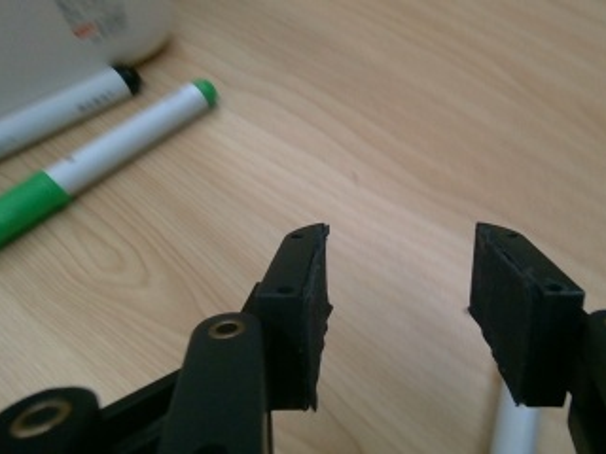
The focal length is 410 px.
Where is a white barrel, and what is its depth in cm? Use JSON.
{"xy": [514, 426], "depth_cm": 16.3}
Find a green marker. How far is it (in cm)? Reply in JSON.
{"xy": [80, 174], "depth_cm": 18.6}
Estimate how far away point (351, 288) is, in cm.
18.5
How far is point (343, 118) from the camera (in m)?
0.233
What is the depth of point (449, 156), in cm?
22.7
